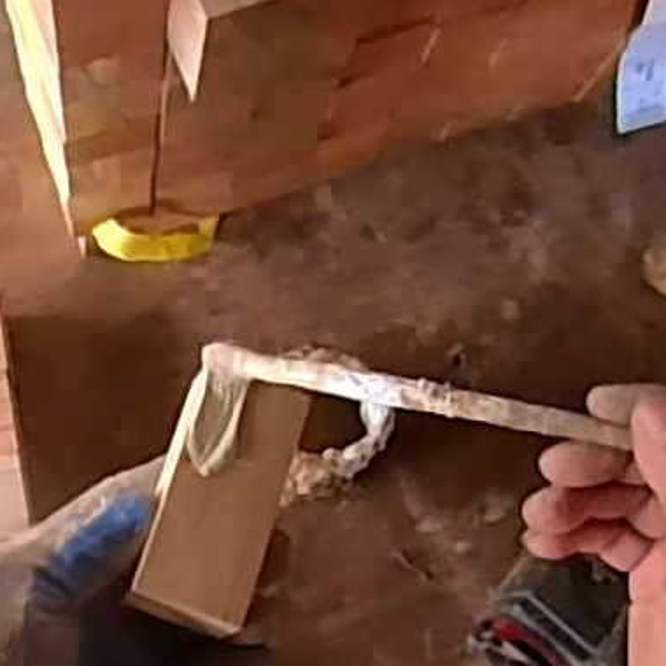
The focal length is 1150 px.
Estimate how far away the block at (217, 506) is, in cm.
44.4
